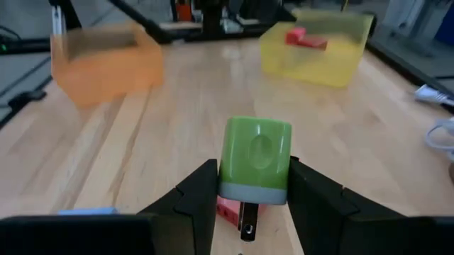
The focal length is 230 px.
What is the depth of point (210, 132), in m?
0.345
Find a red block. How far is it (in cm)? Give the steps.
Location: (295, 35)
Edge pixels: (286, 36), (303, 36)
Apparent size = 303 - 286 = 17 px
Real size ~ 4.1 cm
Depth = focal length * real size / apparent size = 230 * 4.1 / 17 = 55.5 cm
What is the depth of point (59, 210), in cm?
25.6
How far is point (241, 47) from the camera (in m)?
0.590
